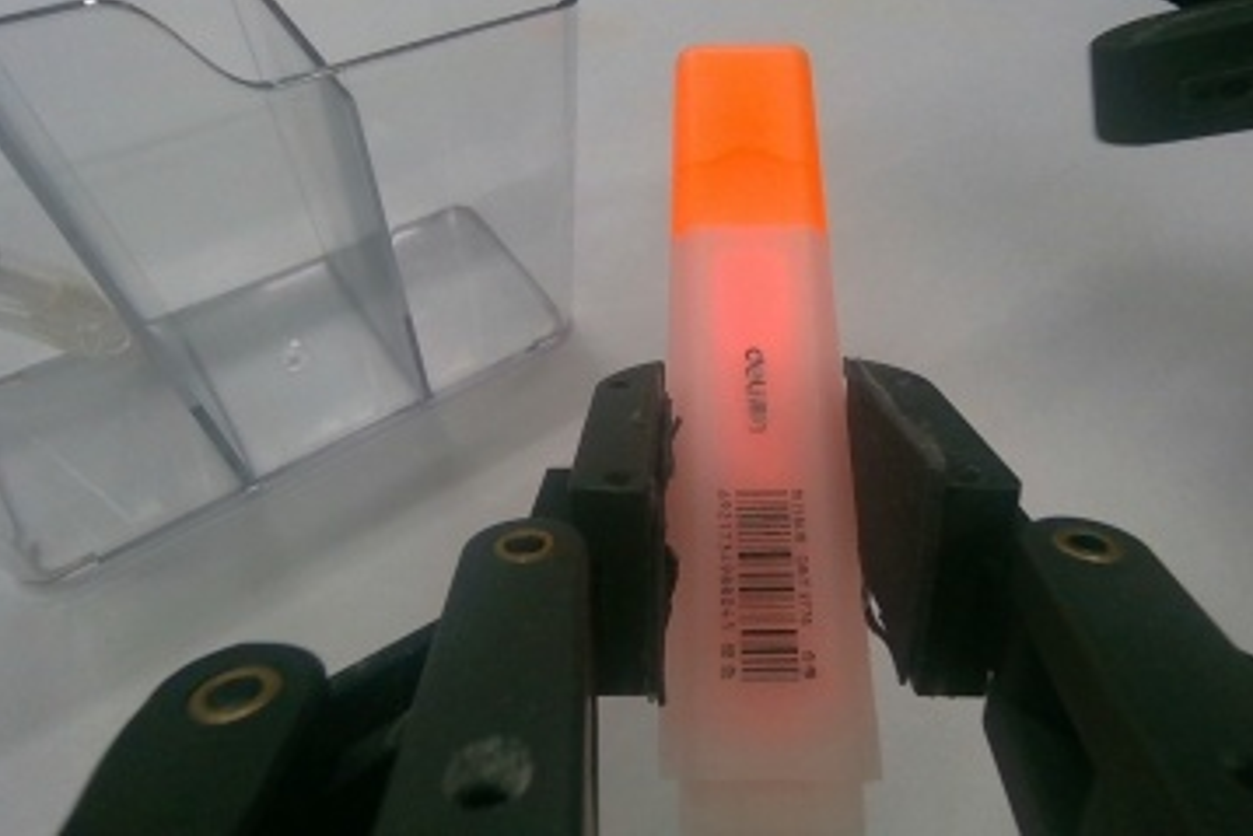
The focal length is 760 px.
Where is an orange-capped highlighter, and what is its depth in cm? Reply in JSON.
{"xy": [768, 715], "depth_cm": 7.6}
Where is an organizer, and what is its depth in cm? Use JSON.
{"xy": [253, 176], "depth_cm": 11.2}
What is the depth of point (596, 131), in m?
0.246
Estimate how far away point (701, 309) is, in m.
0.092
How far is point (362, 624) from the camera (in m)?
0.149
